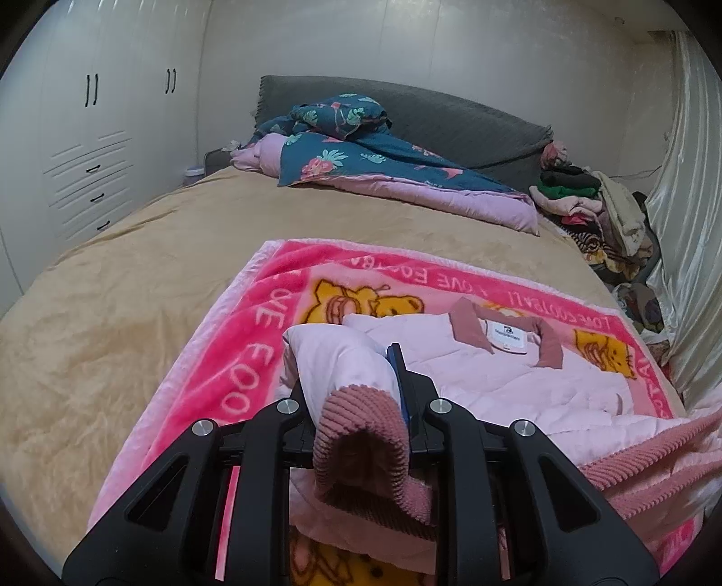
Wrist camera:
- What's the length of the vector from the spot at pixel <261, 154> to the spot at pixel <408, 59> in feet? Number only.
= 4.3
- Which one is farther, camera-wise: the spot at pixel <325, 93> or the spot at pixel <261, 154>?
= spot at pixel <325, 93>
- Need depth of the spot at pixel <541, 109> from the camera. I need it in feet. Number only.
= 4.8
- Roughly how far is the spot at pixel <586, 399> from the spot at pixel <325, 93> in the actual scene in feet? Number only.
= 6.7
- Which is further off, the spot at pixel <586, 399> or the spot at pixel <408, 59>?
= spot at pixel <408, 59>
- Judging from the image, how far is the spot at pixel <442, 417> from the spot at pixel <289, 92> in feet? Number only.
= 7.0
- Depth estimate for the spot at pixel <289, 92>, please. I need it in feet. Number only.
= 5.2
- From the camera's point of view, is the spot at pixel <442, 417> more than 0.1 feet away? Yes or no?
= Yes.
